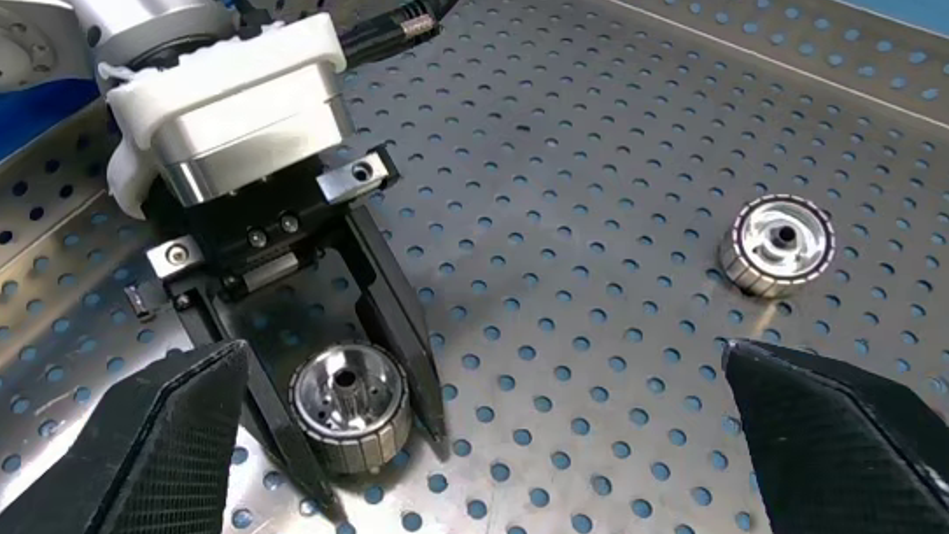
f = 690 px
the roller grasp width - 3 cm.
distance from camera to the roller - 21 cm.
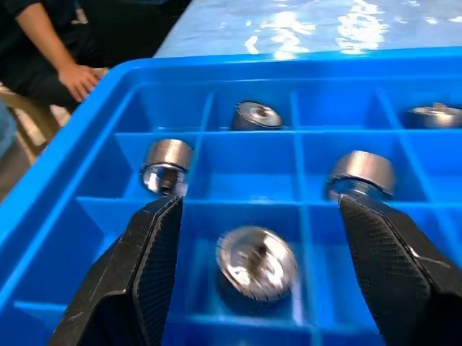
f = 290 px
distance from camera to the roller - 12 cm.
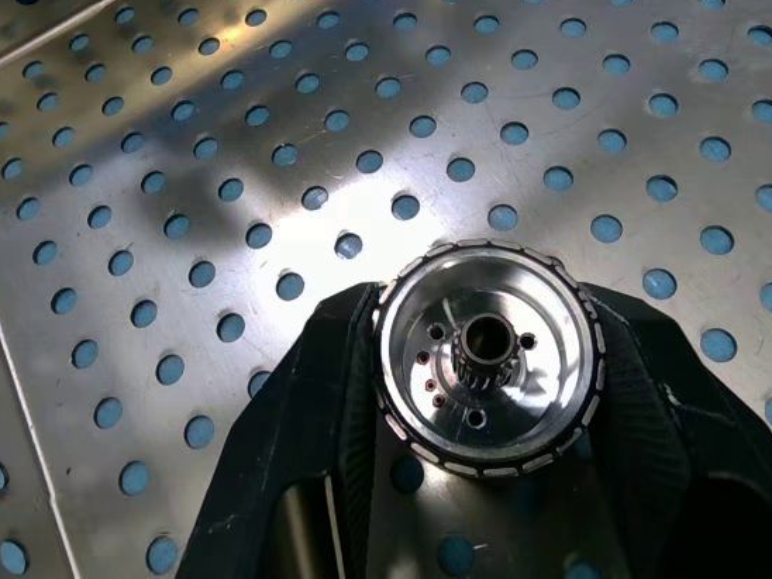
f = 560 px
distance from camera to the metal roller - 9 cm.
